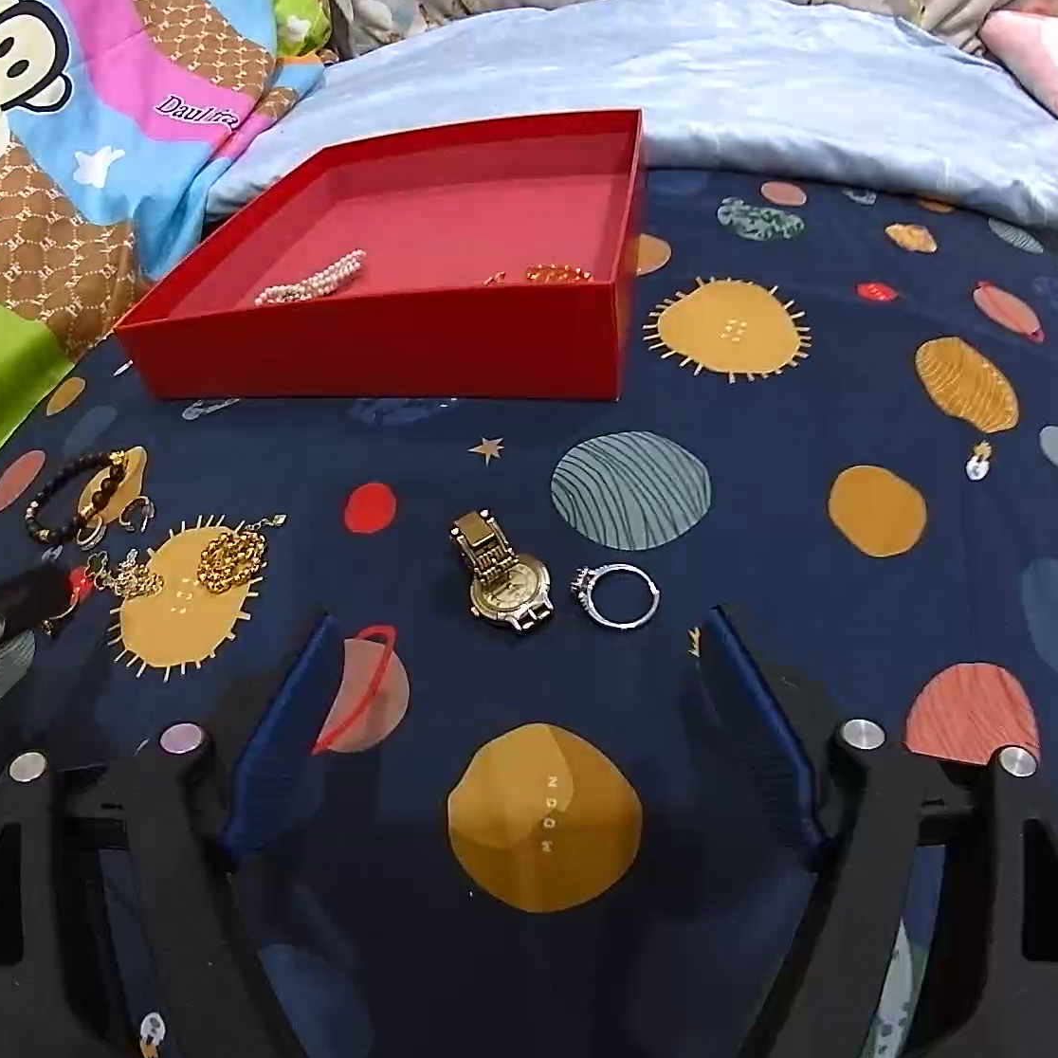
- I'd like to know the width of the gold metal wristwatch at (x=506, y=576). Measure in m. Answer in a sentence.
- The estimated width of the gold metal wristwatch at (x=506, y=576) is 0.021 metres.
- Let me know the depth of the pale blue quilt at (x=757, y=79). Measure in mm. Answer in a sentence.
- Measured from the camera, the pale blue quilt at (x=757, y=79) is 447 millimetres away.
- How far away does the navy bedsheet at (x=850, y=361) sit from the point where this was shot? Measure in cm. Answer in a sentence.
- The range from the camera to the navy bedsheet at (x=850, y=361) is 20.9 centimetres.
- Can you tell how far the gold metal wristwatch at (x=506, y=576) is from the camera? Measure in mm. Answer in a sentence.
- The estimated depth of the gold metal wristwatch at (x=506, y=576) from the camera is 164 millimetres.
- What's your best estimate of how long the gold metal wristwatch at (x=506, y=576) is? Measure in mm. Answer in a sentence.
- The object referred to as the gold metal wristwatch at (x=506, y=576) is roughly 34 millimetres long.
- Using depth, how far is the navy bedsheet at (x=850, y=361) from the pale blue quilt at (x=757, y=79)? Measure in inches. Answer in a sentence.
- Going straight from the navy bedsheet at (x=850, y=361) to the pale blue quilt at (x=757, y=79) covers 16.7 inches.
